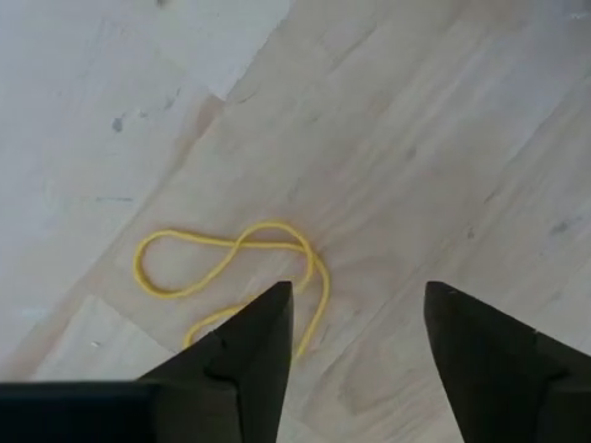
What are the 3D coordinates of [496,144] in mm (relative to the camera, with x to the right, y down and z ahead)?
(70, -27, 135)

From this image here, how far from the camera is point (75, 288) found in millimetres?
166

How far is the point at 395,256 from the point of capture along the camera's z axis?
147 millimetres

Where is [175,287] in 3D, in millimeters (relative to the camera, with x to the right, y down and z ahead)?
(-47, 26, 160)

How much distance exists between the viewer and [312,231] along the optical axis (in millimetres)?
149

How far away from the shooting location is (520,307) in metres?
0.145

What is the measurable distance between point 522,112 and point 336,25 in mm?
70

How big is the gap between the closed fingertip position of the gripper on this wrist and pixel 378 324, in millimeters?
51

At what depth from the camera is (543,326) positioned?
0.476 feet

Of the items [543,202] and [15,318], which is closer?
[543,202]

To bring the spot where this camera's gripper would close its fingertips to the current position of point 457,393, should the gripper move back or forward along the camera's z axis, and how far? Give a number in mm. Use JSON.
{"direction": "back", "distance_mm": 24}

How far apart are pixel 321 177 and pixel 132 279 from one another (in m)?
0.086

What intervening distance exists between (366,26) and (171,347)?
0.143 m

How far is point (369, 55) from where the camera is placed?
0.135 m

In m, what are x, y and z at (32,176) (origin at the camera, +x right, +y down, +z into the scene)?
(-0.101, -0.017, 0.159)

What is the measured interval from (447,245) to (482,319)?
6.9cm

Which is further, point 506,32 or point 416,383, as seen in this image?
point 416,383

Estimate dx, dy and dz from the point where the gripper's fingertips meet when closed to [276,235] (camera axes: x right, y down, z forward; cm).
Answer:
(-2.4, -1.5, 4.3)

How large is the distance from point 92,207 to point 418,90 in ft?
0.422

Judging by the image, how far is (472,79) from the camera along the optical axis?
0.432ft

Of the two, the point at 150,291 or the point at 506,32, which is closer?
the point at 506,32

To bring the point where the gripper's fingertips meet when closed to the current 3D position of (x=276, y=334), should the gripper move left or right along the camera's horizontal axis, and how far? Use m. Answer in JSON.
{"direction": "left", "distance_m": 0.021}

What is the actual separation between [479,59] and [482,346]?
0.101m

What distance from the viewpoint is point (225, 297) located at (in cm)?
15.9

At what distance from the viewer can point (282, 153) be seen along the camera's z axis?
0.145 m
